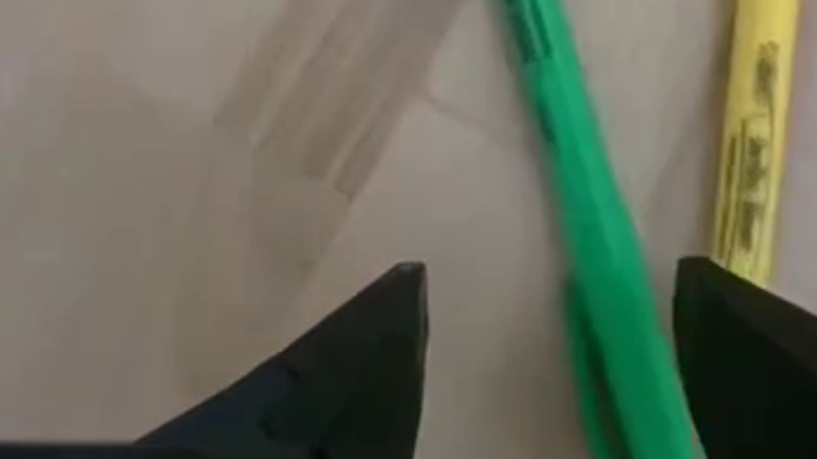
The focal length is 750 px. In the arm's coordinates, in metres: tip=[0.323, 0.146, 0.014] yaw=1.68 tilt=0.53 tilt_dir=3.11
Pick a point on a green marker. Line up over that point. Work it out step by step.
Green marker: at (566, 192)
Spot straight below the gripper: (522, 286)
Error right in the picture ≈ 0.006 m
Error up in the picture ≈ 0.015 m
Picture right, in the arm's axes = (cos(yaw), sin(yaw)) = (cos(1.68), sin(1.68)) = (-0.109, 0.994)
Picture up, in the arm's axes = (-sin(yaw), cos(yaw)) = (-0.994, -0.109)
Move = error right * picture right + error up * picture up = 0.006 * (-0.109, 0.994) + 0.015 * (-0.994, -0.109) = (-0.016, 0.004) m
New position = tip + move = (0.323, 0.146) + (-0.016, 0.004) = (0.307, 0.150) m
Length of the move = sqrt((-0.016)^2 + 0.004^2) = 0.016 m
Already lined up (within 0.02 m)? 0.016 < 0.02, so yes
